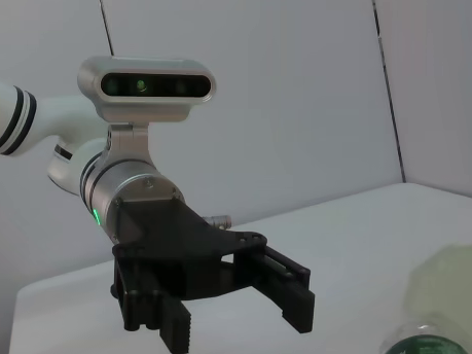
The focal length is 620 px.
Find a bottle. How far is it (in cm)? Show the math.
Pixel: (419, 347)
Endpoints: (382, 346), (461, 346)
Apparent size = 461 - 382 = 79 px
Real size ≈ 5.0 cm
Distance from the camera = focal length * real size / apparent size = 620 * 5.0 / 79 = 39.2 cm
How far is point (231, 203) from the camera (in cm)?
92.5
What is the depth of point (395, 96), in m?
0.96
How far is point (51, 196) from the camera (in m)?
0.86
